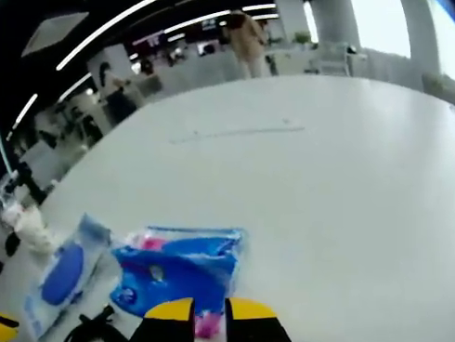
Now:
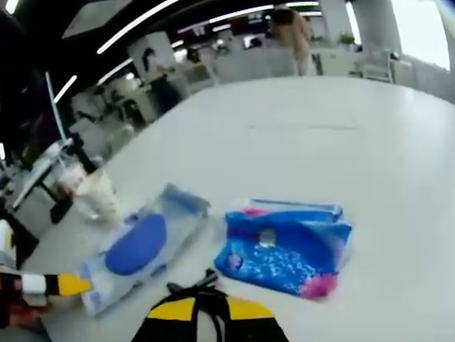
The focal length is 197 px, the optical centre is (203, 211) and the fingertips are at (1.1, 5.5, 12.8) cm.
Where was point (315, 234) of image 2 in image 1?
[198, 267]
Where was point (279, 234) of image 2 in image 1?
[165, 268]
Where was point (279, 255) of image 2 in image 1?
[168, 289]
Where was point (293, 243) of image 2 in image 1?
[179, 276]
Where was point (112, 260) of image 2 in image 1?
[46, 293]
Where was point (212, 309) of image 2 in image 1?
[111, 340]
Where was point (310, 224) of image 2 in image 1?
[194, 257]
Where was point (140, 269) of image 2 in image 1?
[64, 299]
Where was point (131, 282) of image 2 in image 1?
[58, 310]
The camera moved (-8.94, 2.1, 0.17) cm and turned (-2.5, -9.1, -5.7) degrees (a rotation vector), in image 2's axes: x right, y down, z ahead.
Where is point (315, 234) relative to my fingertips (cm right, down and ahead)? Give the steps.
Same point in image 1: (198, 267)
Lens distortion: too large to triangulate
Depth ≈ 16.8 cm
Right of the camera ≈ 10.8 cm
Down from the camera ≈ 2.2 cm
From the fingertips = (right, down, depth) − fingertips = (10.8, 2.2, 16.8) − (1.1, 5.5, 12.8) = (9.7, -3.3, 4.0) cm
Is that point where the fingertips would close? no
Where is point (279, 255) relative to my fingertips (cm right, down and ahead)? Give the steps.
Same point in image 1: (168, 289)
Lens distortion: too large to triangulate
Depth ≈ 18.3 cm
Right of the camera ≈ 7.6 cm
Down from the camera ≈ 4.3 cm
From the fingertips = (right, down, depth) − fingertips = (7.6, 4.3, 18.3) − (1.1, 5.5, 12.8) = (6.5, -1.2, 5.5) cm
Is that point where the fingertips would close? no
